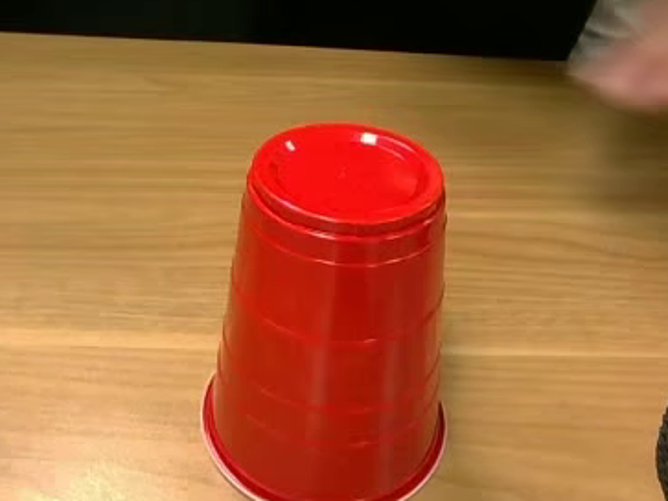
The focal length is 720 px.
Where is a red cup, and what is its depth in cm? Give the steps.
Pixel: (324, 419)
Edge pixels: (225, 322), (438, 322)
Apparent size = 438 - 225 = 213 px
True size ~ 7.0 cm
Depth = focal length * true size / apparent size = 720 * 7.0 / 213 = 23.7 cm
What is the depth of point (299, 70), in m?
0.578
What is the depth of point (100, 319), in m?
0.326
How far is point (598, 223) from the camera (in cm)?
41.8
